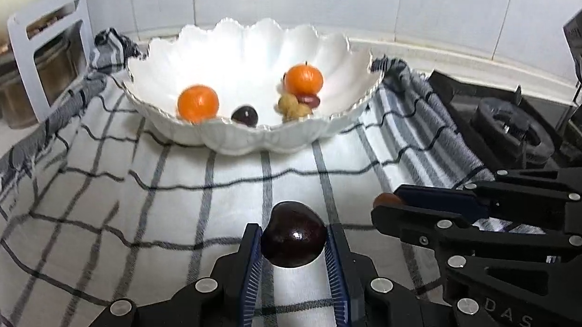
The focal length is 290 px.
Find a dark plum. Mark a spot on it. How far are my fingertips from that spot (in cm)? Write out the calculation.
Where the fingertips would meet: at (292, 232), depth ≈ 13.1 cm
Dark plum: at (295, 236), depth ≈ 11.2 cm
Ahead = object depth - fingertip depth = 11.2 - 13.1 = -1.9 cm
Right of the fingertips ≈ 0.1 cm
Down from the fingertips ≈ -0.4 cm
Distance = √(ahead² + right² + down²) = √((-1.9)² + 0.1² + (-0.4)²) = 1.9 cm
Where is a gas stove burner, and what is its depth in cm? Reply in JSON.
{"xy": [508, 128], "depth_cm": 28.3}
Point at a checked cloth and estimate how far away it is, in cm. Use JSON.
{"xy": [94, 212], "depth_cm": 21.0}
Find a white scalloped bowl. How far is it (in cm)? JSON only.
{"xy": [237, 60], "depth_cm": 40.2}
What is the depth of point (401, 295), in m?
0.071
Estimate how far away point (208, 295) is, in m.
0.071
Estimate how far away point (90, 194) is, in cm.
22.5
